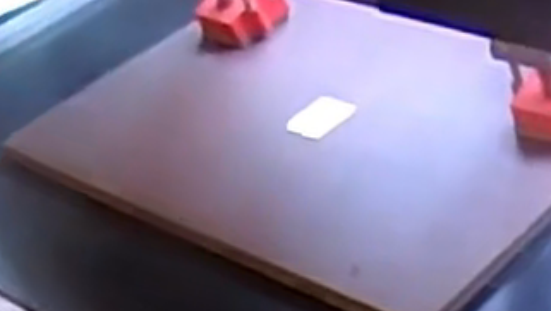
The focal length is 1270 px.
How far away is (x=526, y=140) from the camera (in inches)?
45.29

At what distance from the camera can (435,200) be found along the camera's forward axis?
1.117 meters

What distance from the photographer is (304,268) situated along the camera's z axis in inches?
41.51

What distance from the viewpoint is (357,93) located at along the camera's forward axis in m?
1.286

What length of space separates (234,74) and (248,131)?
12.2 cm

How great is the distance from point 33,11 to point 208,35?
316 mm

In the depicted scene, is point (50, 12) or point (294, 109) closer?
point (294, 109)

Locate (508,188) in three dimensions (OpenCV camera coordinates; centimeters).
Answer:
(20.2, 2.8, 110.9)

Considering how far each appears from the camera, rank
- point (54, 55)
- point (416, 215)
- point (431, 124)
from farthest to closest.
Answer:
point (54, 55) → point (431, 124) → point (416, 215)

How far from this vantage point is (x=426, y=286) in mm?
1018

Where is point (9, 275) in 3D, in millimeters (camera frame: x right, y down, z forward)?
(-245, 111, 1163)

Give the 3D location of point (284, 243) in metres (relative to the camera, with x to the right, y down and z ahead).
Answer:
(0.007, 0.075, 1.094)

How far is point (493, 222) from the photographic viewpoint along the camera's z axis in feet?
3.517

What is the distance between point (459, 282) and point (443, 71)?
0.330 m

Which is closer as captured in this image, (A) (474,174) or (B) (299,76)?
(A) (474,174)

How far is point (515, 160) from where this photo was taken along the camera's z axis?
1.140 m

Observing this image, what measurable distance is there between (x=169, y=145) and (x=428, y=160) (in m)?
0.255

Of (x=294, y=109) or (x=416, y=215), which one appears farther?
(x=294, y=109)

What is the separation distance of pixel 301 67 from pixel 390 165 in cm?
21.4

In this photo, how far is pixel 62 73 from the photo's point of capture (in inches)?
62.41

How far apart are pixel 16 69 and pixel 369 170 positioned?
0.592 meters

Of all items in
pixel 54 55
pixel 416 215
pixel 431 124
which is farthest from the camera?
pixel 54 55

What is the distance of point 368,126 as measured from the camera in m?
1.233
